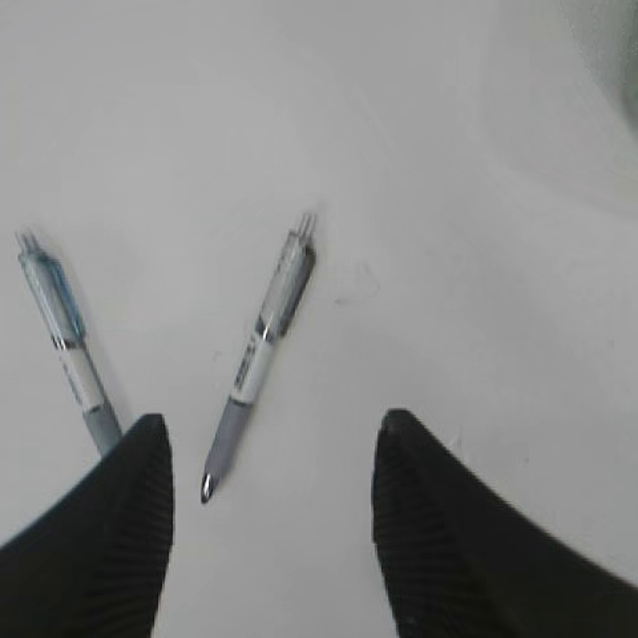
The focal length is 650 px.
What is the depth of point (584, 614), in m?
0.06
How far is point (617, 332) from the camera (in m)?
0.27
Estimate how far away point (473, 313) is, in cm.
28.5
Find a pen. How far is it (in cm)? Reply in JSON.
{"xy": [295, 262], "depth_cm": 28.8}
